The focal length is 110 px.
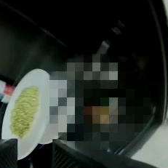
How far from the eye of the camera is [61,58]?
15.25 inches

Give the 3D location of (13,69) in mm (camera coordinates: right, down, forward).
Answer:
(-221, -50, 301)

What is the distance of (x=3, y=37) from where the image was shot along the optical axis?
0.244 metres

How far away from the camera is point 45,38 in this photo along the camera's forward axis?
1.061 ft

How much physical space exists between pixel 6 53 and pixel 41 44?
0.377 feet

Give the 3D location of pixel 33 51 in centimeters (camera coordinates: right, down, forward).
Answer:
(-15.3, -10.8, 32.0)

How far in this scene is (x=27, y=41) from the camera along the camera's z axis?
0.294 metres

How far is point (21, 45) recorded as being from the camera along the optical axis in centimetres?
28.8

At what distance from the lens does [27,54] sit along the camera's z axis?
1.024 feet

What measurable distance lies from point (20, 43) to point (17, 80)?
12.6 cm

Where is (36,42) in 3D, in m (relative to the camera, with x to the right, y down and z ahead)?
(-0.139, -0.134, 0.314)

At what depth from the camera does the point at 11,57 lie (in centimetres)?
28.2

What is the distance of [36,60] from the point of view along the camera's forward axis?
1.109 ft

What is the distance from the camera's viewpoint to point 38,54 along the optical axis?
0.334m
